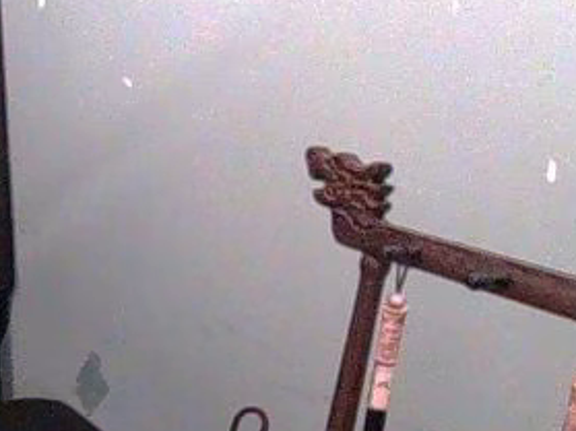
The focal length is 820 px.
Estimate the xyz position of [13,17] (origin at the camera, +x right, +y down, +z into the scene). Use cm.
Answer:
(-30.9, -22.2, 91.3)

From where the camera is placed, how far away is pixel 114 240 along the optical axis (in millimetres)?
804

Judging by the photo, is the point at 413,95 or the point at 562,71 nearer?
the point at 562,71

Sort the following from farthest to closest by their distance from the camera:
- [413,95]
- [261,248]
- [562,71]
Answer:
[261,248], [413,95], [562,71]

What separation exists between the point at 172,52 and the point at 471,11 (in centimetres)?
29.5

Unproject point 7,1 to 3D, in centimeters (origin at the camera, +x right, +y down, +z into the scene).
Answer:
(-31.8, -24.3, 92.2)

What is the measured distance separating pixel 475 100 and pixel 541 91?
0.041 metres

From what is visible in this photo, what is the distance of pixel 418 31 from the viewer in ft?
1.733

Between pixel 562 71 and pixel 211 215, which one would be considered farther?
pixel 211 215

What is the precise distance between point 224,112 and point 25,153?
357 mm

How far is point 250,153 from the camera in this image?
0.649 meters

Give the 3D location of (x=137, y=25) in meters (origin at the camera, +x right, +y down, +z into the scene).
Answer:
(-0.137, -0.169, 0.745)

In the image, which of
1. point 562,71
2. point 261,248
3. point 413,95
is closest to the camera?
point 562,71

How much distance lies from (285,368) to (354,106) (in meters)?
0.207

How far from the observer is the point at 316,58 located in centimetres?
59.0

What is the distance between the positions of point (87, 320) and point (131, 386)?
9.8 centimetres

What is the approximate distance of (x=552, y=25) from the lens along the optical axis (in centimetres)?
46.5

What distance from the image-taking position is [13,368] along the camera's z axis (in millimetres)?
1000

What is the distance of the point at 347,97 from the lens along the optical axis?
57.2cm

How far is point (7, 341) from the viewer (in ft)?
3.307

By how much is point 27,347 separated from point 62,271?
147 mm

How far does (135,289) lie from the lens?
2.569 ft
